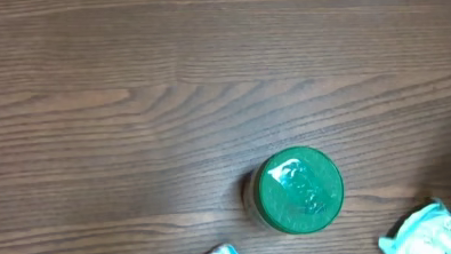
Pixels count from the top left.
1. From the camera's view, can you rule out the packet @ <431, 252> being to the left of the jar @ <294, 187>?
yes
2. Which vertical rule-of-thirds line is the jar @ <294, 187> farther from: left or right?
left
3. Would the packet @ <431, 252> be cut away before the middle if you cropped the photo bit by bit from its left side?
no
